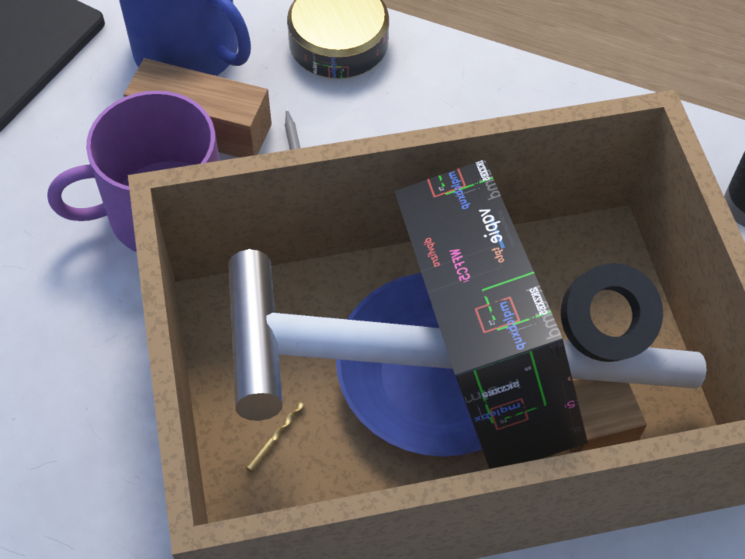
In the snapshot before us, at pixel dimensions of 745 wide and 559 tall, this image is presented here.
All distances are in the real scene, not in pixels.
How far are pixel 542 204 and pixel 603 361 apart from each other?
171 millimetres

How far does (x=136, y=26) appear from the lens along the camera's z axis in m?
0.898

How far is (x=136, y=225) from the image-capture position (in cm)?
72.5

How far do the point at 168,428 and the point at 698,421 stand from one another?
368 mm

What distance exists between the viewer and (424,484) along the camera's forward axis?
25.02 inches

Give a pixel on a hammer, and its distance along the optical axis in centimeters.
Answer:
(380,345), 68.5 centimeters

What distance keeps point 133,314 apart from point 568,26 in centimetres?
134.9

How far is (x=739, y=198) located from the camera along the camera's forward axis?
2.816 ft

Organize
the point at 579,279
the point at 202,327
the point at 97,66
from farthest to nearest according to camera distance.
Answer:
the point at 97,66, the point at 202,327, the point at 579,279

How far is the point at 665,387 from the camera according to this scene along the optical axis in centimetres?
79.8

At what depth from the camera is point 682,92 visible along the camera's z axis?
190.6 centimetres

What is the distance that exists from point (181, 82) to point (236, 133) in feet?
0.199

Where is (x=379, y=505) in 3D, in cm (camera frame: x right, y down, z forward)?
(0.4, 12.5, 62.9)

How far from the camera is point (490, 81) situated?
949mm

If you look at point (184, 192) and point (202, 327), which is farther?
point (202, 327)

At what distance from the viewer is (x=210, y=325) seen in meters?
0.821

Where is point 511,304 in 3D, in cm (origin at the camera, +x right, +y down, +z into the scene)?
(8.0, 1.4, 65.2)

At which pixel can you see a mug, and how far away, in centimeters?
(187, 33), 89.5 centimeters

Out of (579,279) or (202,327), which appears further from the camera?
(202,327)
